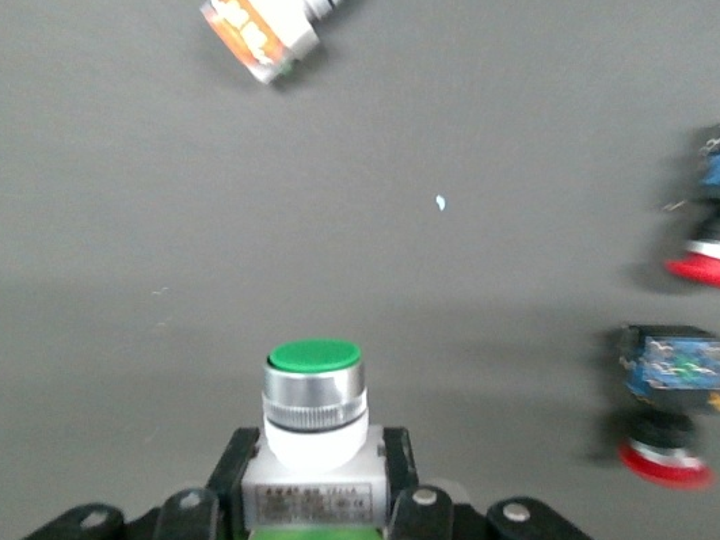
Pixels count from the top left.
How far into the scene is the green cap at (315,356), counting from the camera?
14.3 cm
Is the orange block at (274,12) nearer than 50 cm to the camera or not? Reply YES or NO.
YES
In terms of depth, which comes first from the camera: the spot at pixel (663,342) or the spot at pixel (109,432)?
the spot at pixel (663,342)
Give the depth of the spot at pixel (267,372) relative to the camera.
13.9 cm
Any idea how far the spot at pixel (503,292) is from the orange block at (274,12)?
17.6 cm
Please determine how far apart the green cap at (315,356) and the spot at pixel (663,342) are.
19.5 cm
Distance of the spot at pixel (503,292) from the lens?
28.0 cm
